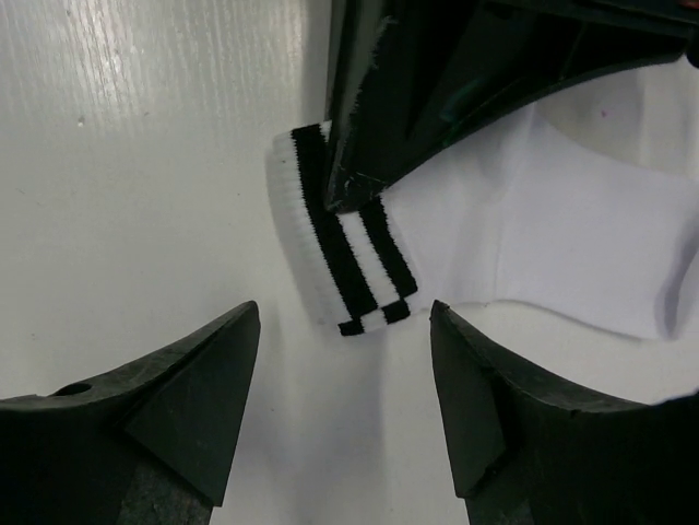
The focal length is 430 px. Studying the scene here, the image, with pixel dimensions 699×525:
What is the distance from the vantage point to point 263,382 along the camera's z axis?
0.18 metres

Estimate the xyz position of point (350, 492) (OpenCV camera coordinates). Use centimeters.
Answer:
(-0.4, 11.2, 20.6)

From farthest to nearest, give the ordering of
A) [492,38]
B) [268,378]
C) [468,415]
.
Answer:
[268,378] > [492,38] > [468,415]

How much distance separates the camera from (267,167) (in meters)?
0.17

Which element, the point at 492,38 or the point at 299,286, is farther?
the point at 299,286

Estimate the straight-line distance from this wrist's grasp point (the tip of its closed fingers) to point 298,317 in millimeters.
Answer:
40

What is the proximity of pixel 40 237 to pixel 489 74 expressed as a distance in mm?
164

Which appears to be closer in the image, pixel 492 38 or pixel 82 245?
pixel 492 38

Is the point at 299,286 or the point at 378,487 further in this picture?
the point at 378,487

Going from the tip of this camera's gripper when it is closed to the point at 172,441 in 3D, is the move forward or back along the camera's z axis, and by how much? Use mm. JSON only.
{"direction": "back", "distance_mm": 66}

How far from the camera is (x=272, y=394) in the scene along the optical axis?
0.19m

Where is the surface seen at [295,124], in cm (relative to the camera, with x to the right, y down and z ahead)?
(-2.5, -5.3, 16.8)

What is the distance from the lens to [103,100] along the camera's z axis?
15.1cm

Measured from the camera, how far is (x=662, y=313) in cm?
23.4

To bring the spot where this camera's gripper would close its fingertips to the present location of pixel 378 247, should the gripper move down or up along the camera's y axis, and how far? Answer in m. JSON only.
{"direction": "up", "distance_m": 0.023}

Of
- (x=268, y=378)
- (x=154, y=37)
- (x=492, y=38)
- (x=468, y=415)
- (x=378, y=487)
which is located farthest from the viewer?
(x=378, y=487)

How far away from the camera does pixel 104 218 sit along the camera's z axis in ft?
0.52

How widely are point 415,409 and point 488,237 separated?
0.09 m

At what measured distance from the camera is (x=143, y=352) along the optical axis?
0.17 m

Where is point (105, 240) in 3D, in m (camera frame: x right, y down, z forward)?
(-0.094, -0.008, 0.159)

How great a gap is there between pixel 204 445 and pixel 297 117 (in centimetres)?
12.1

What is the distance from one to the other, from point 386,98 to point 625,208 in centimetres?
15.5

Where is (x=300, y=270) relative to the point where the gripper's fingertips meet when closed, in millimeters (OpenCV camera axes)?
(-19, -14, 30)

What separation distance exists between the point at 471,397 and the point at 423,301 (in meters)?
0.10

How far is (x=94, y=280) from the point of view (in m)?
0.16

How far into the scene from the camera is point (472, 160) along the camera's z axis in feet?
0.62

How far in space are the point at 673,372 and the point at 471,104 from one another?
21.3 centimetres
